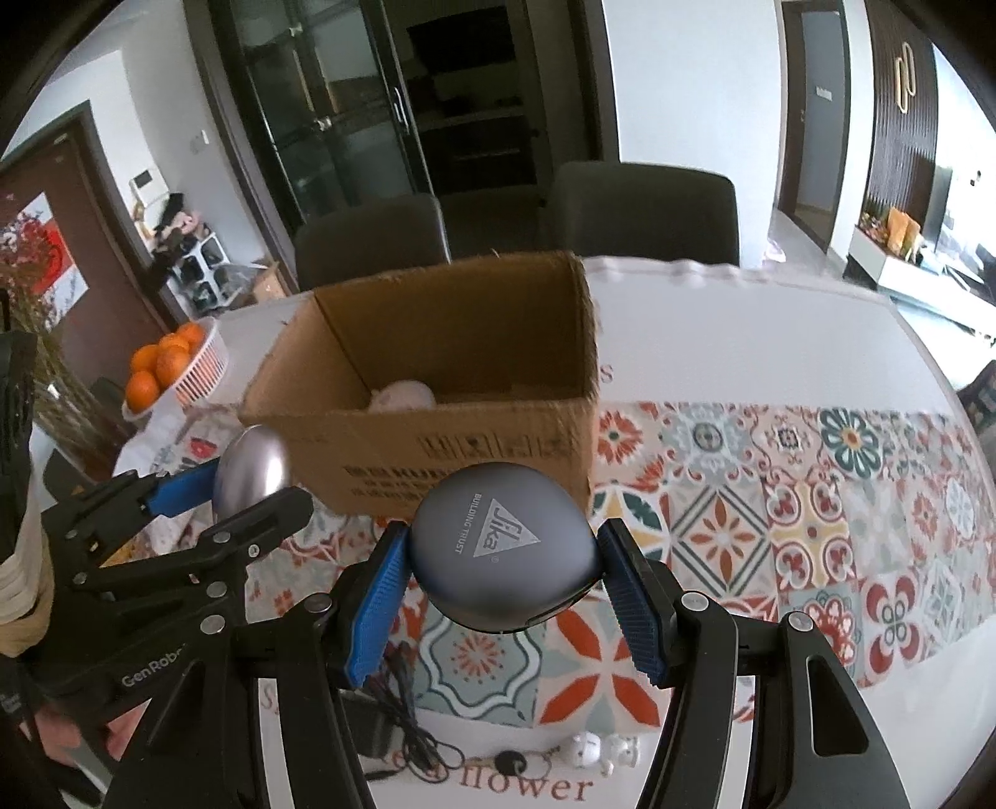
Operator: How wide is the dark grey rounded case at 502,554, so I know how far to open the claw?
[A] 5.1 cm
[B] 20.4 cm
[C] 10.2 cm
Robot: A
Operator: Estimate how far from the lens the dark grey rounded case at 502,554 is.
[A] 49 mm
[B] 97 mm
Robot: B
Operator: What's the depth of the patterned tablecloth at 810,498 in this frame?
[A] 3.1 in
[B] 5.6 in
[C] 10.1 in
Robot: C
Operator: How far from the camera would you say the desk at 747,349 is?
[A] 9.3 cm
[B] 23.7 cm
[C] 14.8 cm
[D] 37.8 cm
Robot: D
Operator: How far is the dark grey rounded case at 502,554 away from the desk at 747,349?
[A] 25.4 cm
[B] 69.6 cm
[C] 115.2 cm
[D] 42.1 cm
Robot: D
